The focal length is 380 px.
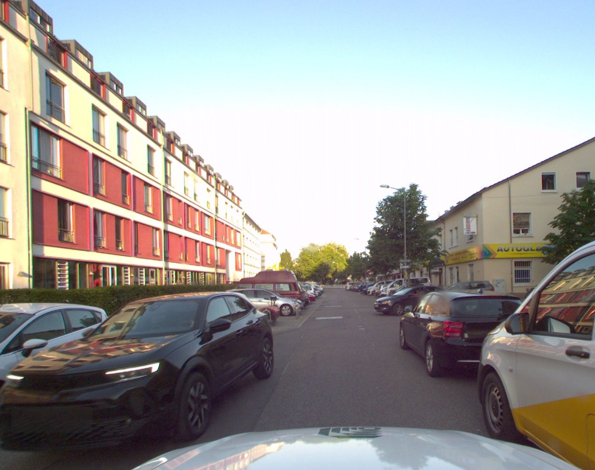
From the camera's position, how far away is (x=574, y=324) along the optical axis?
234cm

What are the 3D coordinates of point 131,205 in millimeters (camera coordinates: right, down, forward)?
(-12512, -2067, 31543)

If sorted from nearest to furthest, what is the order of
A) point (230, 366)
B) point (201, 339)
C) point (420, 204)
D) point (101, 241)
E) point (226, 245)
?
point (201, 339)
point (230, 366)
point (101, 241)
point (420, 204)
point (226, 245)

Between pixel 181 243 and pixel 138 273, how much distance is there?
9030 mm

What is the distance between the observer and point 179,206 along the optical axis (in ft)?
134

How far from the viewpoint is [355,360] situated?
290 inches

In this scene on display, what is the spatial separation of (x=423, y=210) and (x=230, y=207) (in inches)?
1348

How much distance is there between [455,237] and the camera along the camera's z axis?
109ft

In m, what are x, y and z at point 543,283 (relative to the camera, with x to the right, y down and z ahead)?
(1.99, 0.38, 2.84)

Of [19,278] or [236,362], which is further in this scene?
[19,278]

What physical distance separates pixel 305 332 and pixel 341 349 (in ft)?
12.5

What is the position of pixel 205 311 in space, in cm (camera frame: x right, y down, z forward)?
(-134, 113, 575)

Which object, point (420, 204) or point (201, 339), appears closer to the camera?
point (201, 339)

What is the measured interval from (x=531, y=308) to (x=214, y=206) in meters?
50.1

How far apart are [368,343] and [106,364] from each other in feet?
23.1

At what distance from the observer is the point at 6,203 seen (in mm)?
20385

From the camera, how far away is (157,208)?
35.7 meters

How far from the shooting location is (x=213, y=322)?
490cm

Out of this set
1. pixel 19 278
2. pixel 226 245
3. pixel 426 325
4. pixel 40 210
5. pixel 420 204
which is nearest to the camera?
pixel 426 325

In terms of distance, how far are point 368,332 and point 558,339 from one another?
30.8 feet

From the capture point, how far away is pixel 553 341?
7.93ft

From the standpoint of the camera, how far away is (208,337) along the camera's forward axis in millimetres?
4477

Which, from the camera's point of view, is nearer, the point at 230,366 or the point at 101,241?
the point at 230,366
